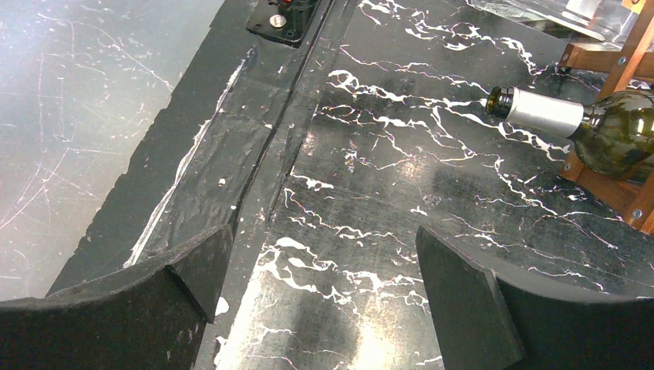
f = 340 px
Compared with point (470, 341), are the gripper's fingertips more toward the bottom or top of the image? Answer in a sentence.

The gripper's fingertips are closer to the top edge than point (470, 341).

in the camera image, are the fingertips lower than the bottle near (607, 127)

Yes.

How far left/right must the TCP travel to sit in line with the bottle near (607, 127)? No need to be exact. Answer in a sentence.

For the fingers to line up with the bottle near (607, 127), the hand should shift 23 centimetres right.

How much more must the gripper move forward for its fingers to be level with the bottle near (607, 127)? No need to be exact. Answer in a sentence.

The forward distance from the fingertips along the approach axis to the bottle near (607, 127) is 12 centimetres.

